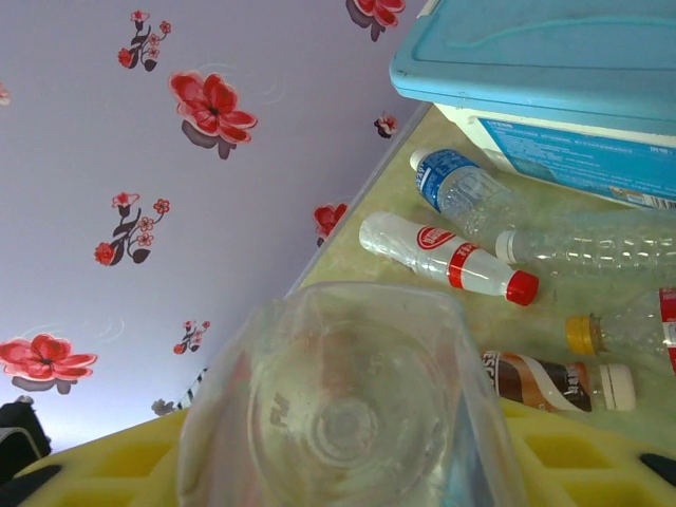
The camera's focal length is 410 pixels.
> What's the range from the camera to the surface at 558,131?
Approx. 30.9 cm
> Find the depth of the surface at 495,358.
Approx. 33.1 cm
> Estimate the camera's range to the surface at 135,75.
Approx. 46.8 cm
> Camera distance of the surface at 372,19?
Approx. 57.8 cm
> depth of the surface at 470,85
Approx. 29.6 cm
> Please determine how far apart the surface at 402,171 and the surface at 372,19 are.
Approx. 22.1 cm
